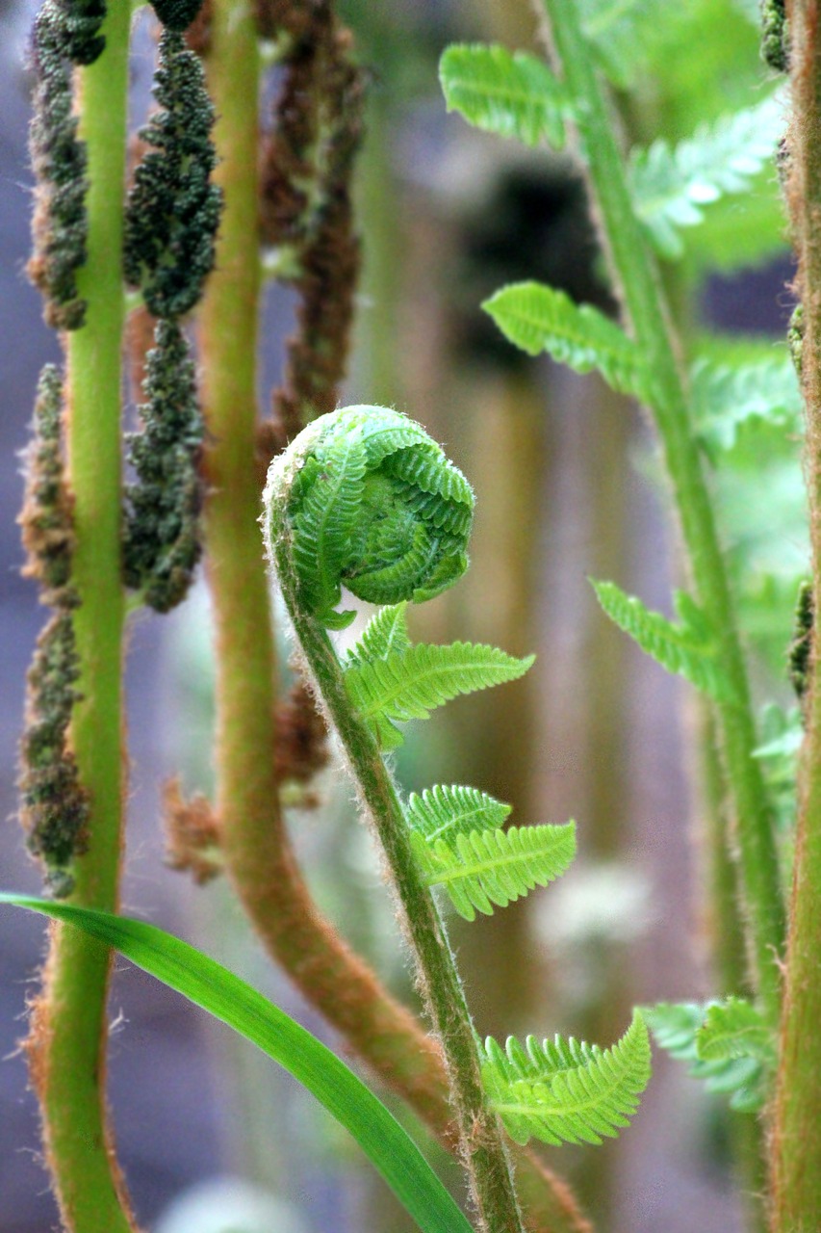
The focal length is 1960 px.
Q: 0.04 metres wide hole, the fern fiddlehead at (443, 832) pass or not
Answer yes or no.
A: yes
Q: 0.01 metres wide hole, the spiral coil of frond pass or not
Answer yes or no.
A: no
Q: Give me a length estimate for the dark brown spore cluster at (167, 299). Answer in a sentence.
A: At full length, the dark brown spore cluster at (167, 299) measures close to 0.094 metres.
Q: From where this photo was taken, how far away is the spiral coil of frond? Answer in a sentence.
A: The estimated depth of the spiral coil of frond from the camera is 0.259 metres.
